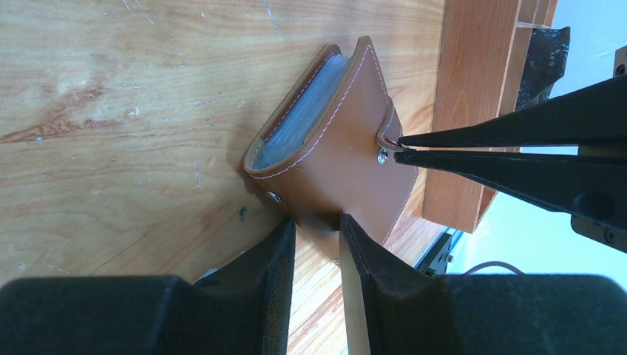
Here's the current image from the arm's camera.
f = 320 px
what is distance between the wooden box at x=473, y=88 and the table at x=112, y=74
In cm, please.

24.6 centimeters

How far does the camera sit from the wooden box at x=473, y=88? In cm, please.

24.9 centimeters

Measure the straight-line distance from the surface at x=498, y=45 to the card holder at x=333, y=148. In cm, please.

18.5 centimeters

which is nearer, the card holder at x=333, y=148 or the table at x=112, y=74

the table

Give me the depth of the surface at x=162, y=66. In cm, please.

9.0 centimeters

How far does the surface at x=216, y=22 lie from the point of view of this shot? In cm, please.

10.0 centimeters

